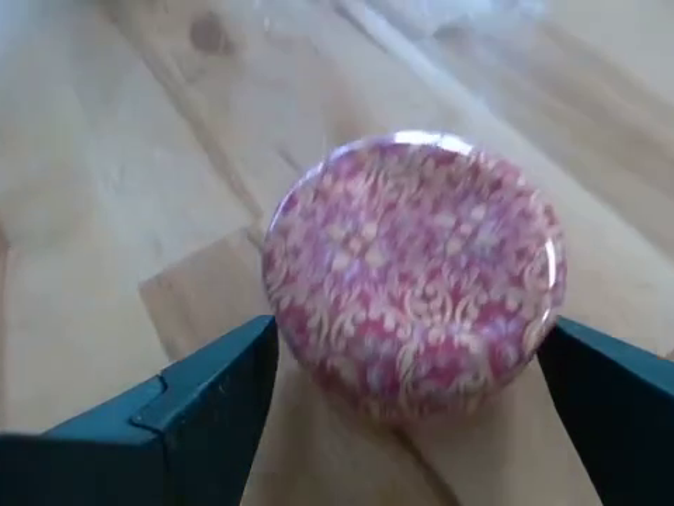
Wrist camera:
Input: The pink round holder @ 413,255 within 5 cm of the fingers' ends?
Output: yes
